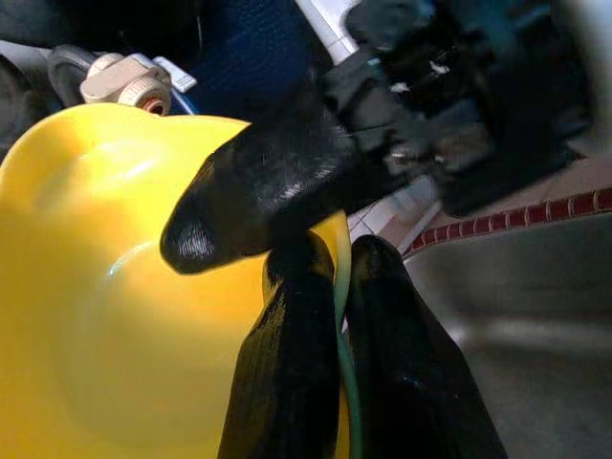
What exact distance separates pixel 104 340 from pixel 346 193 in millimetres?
108

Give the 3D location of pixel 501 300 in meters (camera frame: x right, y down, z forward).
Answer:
(0.215, 0.079, 0.428)

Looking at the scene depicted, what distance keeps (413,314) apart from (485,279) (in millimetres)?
402

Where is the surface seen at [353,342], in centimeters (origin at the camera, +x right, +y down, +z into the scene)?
(0.8, 2.1, 7.2)

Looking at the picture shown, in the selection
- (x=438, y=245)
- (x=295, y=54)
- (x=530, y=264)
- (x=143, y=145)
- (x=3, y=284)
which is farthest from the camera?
(x=295, y=54)

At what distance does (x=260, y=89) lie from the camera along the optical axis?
20.39 inches

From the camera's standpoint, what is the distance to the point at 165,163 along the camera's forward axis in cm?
14.5

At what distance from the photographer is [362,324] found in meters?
0.069

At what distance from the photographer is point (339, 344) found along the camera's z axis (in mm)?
70

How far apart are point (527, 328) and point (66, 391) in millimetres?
434

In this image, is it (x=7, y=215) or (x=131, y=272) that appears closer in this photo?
(x=7, y=215)

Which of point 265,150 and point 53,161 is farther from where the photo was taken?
point 53,161

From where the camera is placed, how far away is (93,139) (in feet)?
0.475

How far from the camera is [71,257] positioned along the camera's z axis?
14.1cm

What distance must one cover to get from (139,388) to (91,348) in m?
0.022

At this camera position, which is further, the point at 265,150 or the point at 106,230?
the point at 106,230

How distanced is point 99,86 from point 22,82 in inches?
5.87

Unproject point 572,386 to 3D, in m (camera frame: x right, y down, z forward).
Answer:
(0.244, 0.145, 0.354)

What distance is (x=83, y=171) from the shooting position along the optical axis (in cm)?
14.6

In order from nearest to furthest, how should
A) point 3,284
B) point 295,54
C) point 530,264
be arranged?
point 3,284 → point 530,264 → point 295,54

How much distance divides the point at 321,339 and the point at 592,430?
0.375m

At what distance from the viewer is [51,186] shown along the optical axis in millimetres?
139

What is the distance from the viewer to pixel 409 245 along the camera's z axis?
47.6 cm
